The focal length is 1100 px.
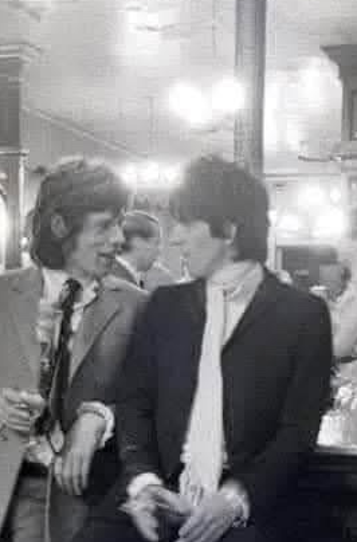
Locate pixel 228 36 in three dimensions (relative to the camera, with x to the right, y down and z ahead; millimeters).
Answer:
(465, -2147, 10536)

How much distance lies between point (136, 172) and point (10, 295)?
15322 mm

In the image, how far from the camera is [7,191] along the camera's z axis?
38.0 feet

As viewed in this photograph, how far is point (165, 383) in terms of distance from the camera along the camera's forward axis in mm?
2777

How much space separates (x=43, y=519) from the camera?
111 inches

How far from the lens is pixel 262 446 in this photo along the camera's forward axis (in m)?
2.75

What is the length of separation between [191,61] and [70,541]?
951 centimetres

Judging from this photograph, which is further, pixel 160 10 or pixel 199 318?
pixel 160 10

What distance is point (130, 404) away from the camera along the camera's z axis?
280cm

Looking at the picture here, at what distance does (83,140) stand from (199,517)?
49.6ft

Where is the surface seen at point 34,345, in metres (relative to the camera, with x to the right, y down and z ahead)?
(-0.37, 0.19, 2.84)

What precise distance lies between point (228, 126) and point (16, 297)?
344 inches

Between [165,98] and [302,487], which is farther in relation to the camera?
[165,98]

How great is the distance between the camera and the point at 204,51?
11.3 metres

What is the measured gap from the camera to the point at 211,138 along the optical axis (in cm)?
1755

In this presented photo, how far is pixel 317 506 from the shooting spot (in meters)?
3.00

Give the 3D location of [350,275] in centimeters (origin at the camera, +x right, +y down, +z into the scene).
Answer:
(73, 2, 473)

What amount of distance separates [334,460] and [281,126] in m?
13.6

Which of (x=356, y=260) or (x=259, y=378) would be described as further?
(x=356, y=260)

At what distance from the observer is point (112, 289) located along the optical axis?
114 inches

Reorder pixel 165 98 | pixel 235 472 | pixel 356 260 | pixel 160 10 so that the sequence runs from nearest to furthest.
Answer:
1. pixel 235 472
2. pixel 356 260
3. pixel 160 10
4. pixel 165 98

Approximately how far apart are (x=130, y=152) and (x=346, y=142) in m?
8.86

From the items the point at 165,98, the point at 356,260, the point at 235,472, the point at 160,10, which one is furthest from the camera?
the point at 165,98
